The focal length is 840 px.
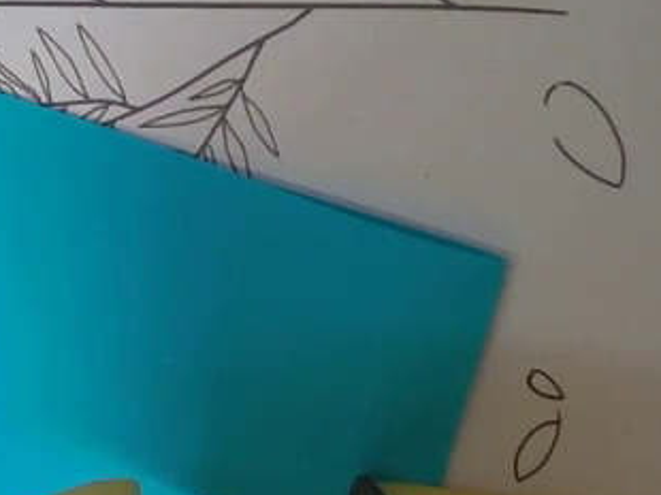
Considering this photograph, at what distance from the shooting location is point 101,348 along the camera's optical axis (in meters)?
0.101

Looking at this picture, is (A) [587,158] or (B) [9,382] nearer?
(A) [587,158]

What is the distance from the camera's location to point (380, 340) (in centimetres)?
8.9

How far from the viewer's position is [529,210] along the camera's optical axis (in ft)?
0.267

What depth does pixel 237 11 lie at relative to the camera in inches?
3.36

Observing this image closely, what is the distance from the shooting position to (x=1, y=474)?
111 mm

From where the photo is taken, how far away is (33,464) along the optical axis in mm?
109

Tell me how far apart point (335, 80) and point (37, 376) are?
5.5 cm

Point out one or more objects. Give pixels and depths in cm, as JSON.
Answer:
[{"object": "paper", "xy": [120, 304], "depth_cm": 9.8}]

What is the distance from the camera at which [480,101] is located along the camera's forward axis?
0.263 ft

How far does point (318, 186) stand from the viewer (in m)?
0.087

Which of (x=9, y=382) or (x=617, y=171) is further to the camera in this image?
(x=9, y=382)

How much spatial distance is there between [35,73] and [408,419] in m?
0.058

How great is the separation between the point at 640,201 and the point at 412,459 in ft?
0.117

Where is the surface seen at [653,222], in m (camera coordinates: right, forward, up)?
(0.029, 0.078, 0.002)

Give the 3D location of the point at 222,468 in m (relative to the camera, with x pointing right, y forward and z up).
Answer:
(-0.013, 0.099, -0.026)

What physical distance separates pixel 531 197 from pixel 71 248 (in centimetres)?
5.4
